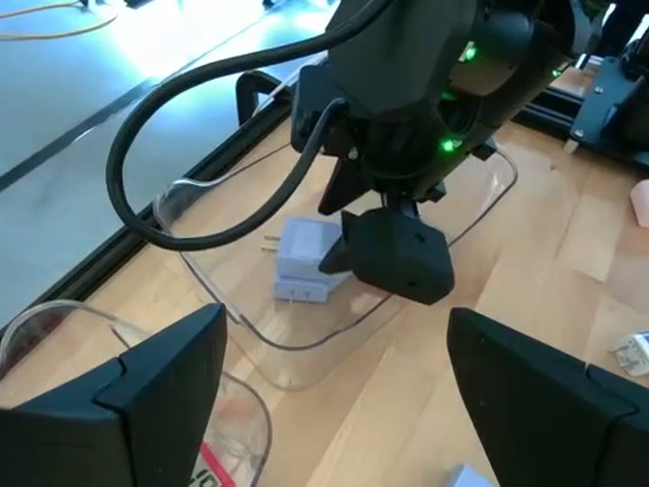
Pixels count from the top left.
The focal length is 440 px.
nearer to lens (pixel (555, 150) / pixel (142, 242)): pixel (142, 242)
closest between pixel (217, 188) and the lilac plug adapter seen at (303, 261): the lilac plug adapter seen at (303, 261)
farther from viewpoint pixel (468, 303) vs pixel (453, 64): pixel (468, 303)
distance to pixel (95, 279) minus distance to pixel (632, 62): -11 centimeters
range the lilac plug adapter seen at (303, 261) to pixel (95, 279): 19 centimeters
